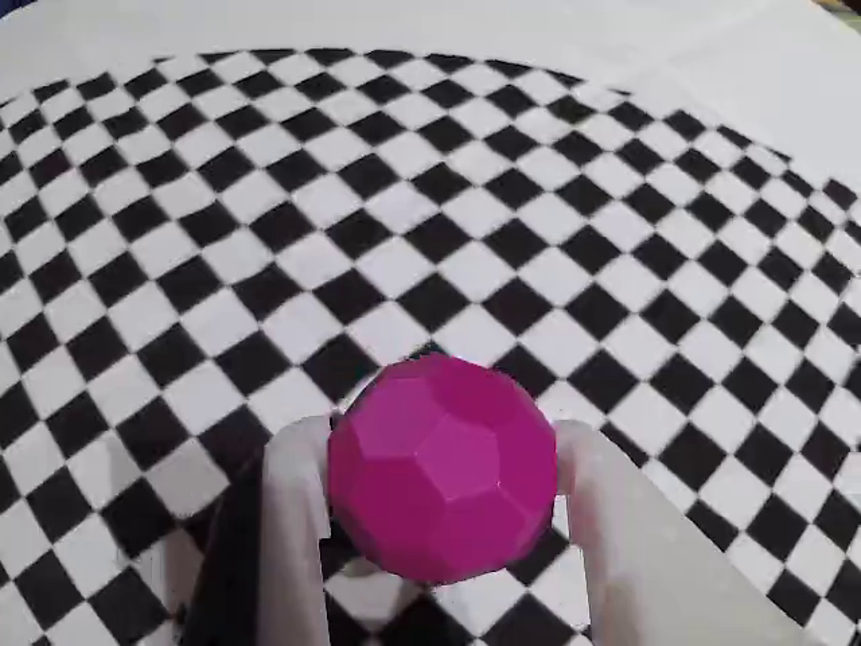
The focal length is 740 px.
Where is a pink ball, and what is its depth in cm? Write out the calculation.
Pixel: (444, 450)
Opposite edges: (328, 469), (556, 469)
Size in pixels = 556 − 328 = 228 px
True size ≈ 3.6 cm
Depth = focal length × true size / size in pixels = 740 × 3.6 / 228 = 11.7 cm
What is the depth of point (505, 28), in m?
0.35
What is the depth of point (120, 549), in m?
0.18
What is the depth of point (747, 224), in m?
0.30
